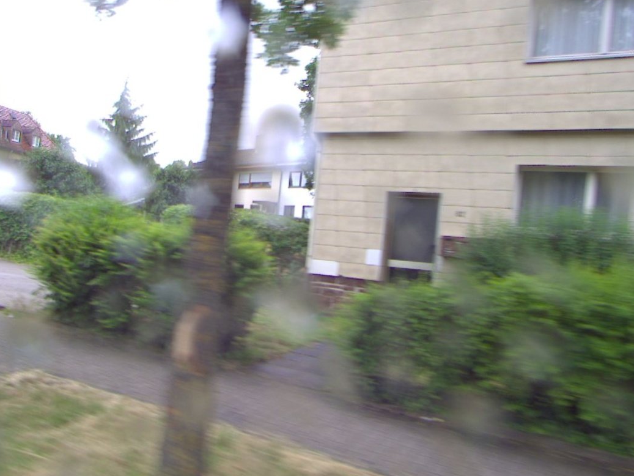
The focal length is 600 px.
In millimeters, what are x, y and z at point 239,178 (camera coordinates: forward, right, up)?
(2864, -375, 272)

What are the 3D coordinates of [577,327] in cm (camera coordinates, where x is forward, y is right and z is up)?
(508, 203, -68)

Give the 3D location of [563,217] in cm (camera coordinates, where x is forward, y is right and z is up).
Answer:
(835, 316, 24)

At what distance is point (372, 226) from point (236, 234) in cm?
831

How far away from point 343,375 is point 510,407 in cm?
161

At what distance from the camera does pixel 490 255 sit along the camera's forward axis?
27.6 feet

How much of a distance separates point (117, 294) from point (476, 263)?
4.87 m

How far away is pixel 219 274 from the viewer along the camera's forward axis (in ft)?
9.19

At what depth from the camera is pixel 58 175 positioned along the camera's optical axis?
2692 centimetres

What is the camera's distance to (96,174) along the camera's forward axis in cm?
3414

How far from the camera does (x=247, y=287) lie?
6.48 metres

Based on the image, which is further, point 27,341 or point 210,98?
point 27,341

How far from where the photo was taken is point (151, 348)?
649 cm

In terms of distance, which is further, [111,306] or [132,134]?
[132,134]

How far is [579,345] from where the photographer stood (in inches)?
195

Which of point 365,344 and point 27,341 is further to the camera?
point 27,341

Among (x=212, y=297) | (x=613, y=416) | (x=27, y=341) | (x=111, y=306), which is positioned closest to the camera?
(x=212, y=297)

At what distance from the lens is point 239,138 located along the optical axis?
9.31ft

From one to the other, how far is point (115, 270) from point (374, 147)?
5.82 metres

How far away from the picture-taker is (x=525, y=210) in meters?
10.6

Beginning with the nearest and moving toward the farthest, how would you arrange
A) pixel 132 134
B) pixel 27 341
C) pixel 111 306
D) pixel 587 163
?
pixel 27 341
pixel 111 306
pixel 587 163
pixel 132 134

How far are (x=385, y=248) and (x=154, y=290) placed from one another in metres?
5.52

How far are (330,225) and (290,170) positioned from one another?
38599 mm
